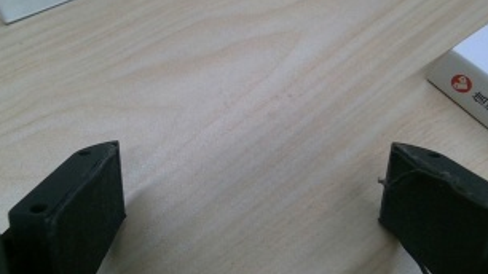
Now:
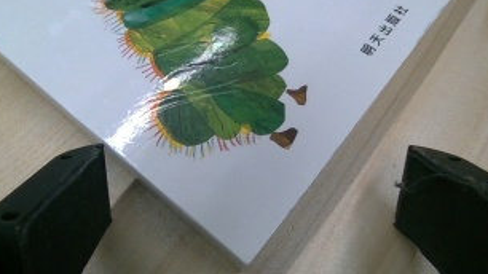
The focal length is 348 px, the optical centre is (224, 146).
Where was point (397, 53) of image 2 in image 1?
out of view
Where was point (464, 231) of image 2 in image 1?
on the gripper
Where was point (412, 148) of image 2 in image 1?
on the gripper
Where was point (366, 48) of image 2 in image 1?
out of view
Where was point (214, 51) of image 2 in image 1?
out of view
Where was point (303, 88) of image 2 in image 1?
out of view
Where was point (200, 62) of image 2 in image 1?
out of view
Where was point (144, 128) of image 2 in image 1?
out of view
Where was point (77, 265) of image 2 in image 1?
on the gripper
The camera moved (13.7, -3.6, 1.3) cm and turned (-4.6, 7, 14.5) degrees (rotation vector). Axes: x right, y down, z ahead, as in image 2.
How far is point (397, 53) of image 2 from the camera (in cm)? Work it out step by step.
In image 1: out of view, so can't triangulate
Estimated depth ≈ 10.5 cm
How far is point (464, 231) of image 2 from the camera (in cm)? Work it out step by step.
In image 1: it moves with the camera, so can't triangulate
Estimated depth ≈ 7.0 cm
